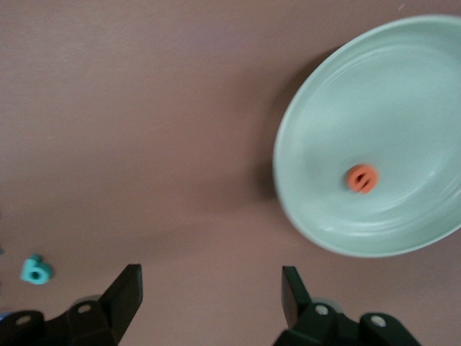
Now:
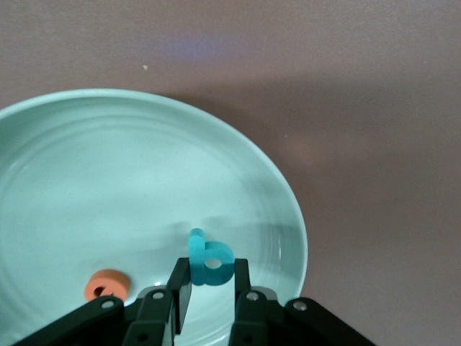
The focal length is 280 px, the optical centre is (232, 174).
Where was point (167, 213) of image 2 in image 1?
[409, 113]
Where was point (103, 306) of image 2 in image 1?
on the gripper
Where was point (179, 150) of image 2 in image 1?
[424, 62]
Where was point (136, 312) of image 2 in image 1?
on the gripper
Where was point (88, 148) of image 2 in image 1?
[363, 72]
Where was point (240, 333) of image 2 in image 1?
on the gripper
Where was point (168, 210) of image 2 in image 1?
[409, 111]
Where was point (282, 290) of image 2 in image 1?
out of view
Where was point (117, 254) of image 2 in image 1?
[370, 151]
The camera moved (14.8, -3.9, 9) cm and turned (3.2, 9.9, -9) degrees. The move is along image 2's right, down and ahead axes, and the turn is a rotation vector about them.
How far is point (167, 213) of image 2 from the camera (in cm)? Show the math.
Same point in image 1: (409, 113)
Lens distortion: small
With the camera's turn undone = (409, 113) rotated by (-3.2, -9.9, 9) degrees = (352, 156)
Shift in x = 352 - 167 = 185 px
Pixels from centre = 352 - 232 = 120 px
Depth = (focal length · move right - pixels from centre · move ahead) / shift = (280 · 14.8 - 120 · 9) / 185 = (4144 - 1080) / 185 = 3064 / 185 = 16.6 cm
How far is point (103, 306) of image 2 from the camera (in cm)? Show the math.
Same point in image 1: it moves with the camera, so can't triangulate
Depth ≈ 10.8 cm
